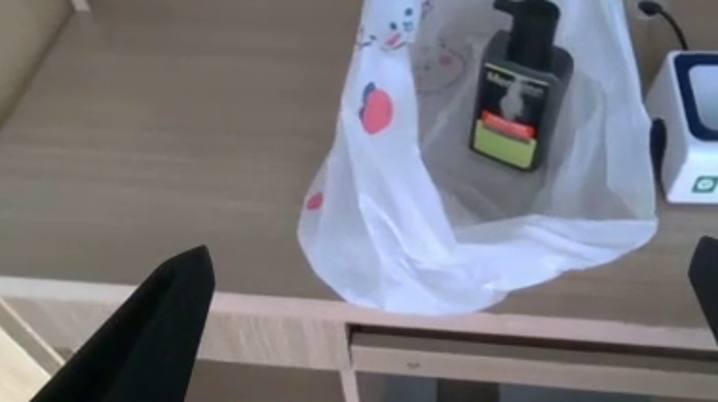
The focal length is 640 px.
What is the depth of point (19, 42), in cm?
59.4
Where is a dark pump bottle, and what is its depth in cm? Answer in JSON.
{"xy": [525, 63], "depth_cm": 45.0}
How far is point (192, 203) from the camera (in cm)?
51.1
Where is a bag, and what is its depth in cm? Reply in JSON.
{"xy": [435, 230], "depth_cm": 36.3}
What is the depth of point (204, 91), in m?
0.59
